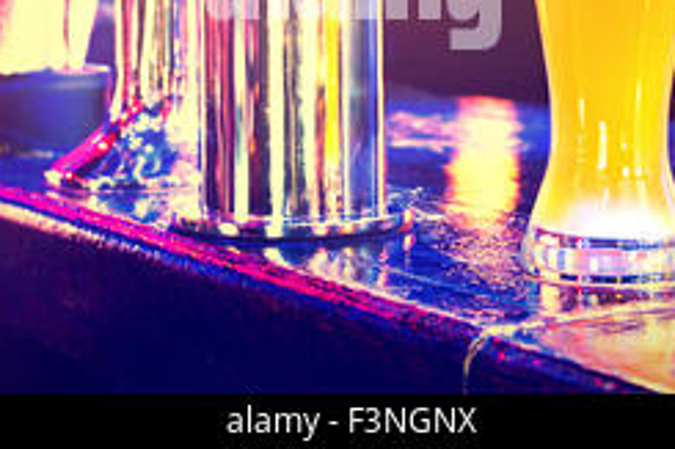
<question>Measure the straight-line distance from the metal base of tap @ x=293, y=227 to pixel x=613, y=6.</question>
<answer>I get 18.3 centimetres.</answer>
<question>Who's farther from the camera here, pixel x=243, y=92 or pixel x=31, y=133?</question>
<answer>Pixel x=31, y=133 is the farther one.</answer>
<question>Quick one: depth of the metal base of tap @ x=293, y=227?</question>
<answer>Maybe 101.6 centimetres.</answer>
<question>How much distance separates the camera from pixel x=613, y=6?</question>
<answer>Around 92.7 centimetres.</answer>
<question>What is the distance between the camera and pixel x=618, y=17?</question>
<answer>92.9 centimetres, roughly.</answer>
